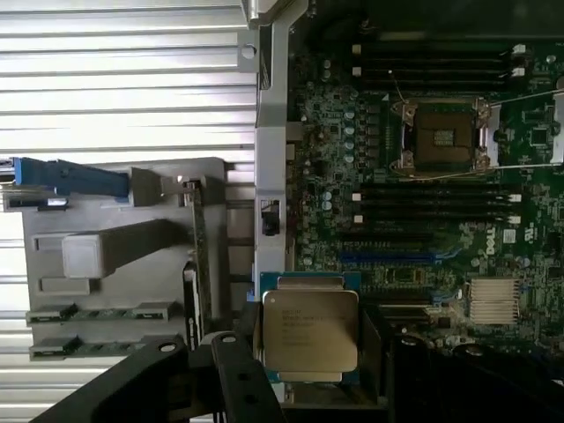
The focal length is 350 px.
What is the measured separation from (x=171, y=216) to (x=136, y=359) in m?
0.284

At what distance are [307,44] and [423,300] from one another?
0.915ft

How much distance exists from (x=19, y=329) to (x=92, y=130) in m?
0.234

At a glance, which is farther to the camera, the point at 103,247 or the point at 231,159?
the point at 231,159

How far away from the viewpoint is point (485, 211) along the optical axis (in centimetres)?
33.9

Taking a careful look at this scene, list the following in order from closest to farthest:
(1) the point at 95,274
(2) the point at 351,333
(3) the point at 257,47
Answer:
(2) the point at 351,333 → (3) the point at 257,47 → (1) the point at 95,274

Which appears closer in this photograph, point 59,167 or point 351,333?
point 351,333

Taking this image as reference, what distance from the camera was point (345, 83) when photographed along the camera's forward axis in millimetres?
337

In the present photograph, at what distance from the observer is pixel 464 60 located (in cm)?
33.4

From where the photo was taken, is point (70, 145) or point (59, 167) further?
point (70, 145)

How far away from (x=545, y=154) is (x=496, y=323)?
17.5 cm

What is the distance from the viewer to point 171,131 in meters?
0.362

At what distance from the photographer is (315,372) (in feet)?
0.439

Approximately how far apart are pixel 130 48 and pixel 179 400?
0.369 meters

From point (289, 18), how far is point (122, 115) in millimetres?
235

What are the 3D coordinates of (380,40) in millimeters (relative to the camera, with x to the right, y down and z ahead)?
(96, -171, 335)

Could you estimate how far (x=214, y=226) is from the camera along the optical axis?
0.363 m

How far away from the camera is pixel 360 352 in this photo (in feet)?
0.435

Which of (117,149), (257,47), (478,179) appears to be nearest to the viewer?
(257,47)

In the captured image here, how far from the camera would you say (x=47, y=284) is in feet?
1.173

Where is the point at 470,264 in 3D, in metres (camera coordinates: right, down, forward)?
(0.189, 0.049, 0.345)

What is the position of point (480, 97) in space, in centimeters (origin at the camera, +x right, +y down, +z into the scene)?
(19.5, -11.6, 33.6)

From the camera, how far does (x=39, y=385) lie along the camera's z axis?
1.254ft
